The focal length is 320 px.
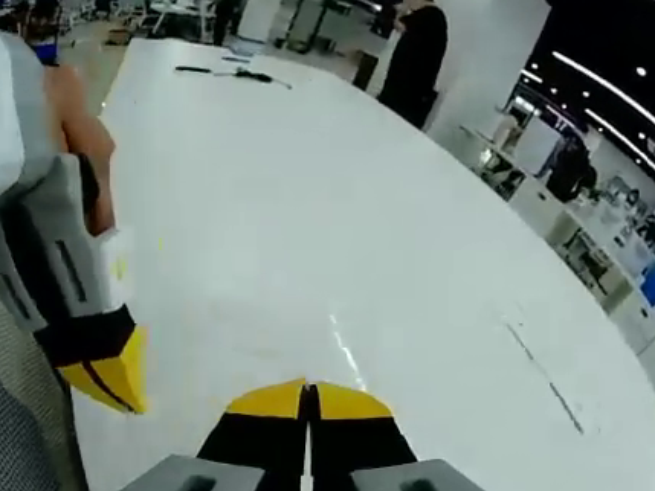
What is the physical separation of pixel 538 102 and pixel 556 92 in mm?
391

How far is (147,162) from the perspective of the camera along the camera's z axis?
0.438 meters

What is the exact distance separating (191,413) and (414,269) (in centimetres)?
39.1

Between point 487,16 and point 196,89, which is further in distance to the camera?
point 487,16

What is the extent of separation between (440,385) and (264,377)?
0.685ft

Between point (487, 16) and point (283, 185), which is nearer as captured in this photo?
point (283, 185)

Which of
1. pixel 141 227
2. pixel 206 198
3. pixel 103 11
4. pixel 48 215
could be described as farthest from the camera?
pixel 103 11

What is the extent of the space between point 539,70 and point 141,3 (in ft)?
20.798

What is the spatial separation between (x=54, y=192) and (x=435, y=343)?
0.420 m

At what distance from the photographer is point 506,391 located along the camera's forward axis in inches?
14.71

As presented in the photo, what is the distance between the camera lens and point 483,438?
0.991ft

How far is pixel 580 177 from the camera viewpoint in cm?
173.7

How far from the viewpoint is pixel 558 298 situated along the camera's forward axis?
0.675m

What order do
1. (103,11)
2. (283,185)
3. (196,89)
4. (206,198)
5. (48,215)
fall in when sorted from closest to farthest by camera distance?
(48,215) → (206,198) → (283,185) → (196,89) → (103,11)

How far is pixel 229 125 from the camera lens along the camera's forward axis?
2.122ft

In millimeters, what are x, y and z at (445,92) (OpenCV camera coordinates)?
(1010, -1264, 2380)

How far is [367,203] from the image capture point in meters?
0.612

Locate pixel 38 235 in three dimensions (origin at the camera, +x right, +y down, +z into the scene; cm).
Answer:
(-11.7, -0.2, 9.4)

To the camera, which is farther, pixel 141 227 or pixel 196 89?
pixel 196 89

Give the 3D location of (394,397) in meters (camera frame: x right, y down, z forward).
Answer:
(0.072, 0.161, 0.312)

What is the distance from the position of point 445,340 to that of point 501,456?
0.182 meters

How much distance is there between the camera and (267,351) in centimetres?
29.9

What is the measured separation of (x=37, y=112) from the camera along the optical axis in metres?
0.077
